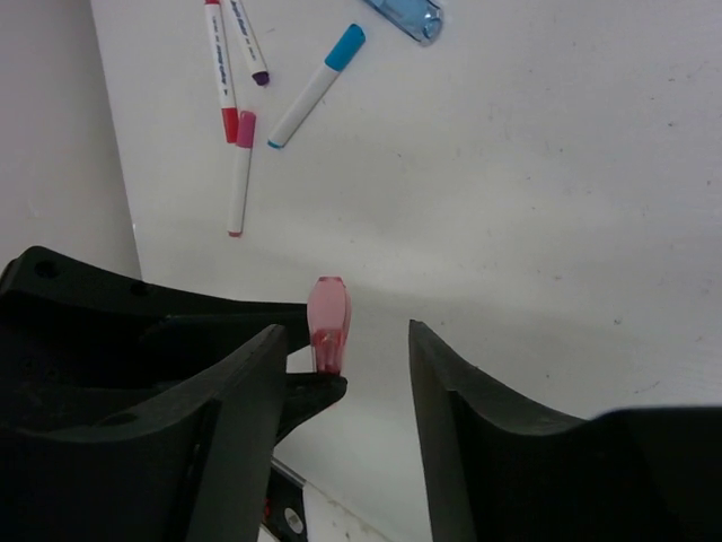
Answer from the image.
- Would the pink marker seen at (329, 299) lead if the pink marker seen at (329, 299) and the red-capped marker seen at (214, 17) got reeled in toward the camera together?
- yes
- Suppose the pink marker seen at (329, 299) and the red-capped marker seen at (214, 17) were shifted, keeping their distances from the camera, so it looked straight through both. Which would be at the back, the red-capped marker seen at (214, 17) or the pink marker seen at (329, 299)?
- the red-capped marker
- If I put my fingers on the left side of the red-capped marker seen at (214, 17), from the camera's view, are they between the red-capped marker seen at (214, 17) and the pink marker seen at (329, 299)?
- no
- Taking horizontal pixel position as a number rising toward the right, does the red-capped marker seen at (214, 17) score lower than the pink marker seen at (329, 299)?
- yes
